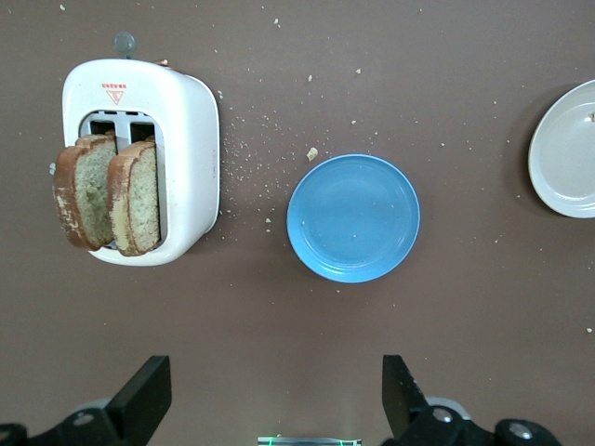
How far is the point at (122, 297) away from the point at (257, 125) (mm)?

about 360 millimeters

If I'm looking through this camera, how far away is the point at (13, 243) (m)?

about 0.568 meters

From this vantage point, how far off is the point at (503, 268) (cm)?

about 58.1 centimeters

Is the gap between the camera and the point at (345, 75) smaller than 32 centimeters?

no

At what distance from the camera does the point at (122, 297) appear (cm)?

about 59.3 centimeters

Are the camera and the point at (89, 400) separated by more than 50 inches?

no

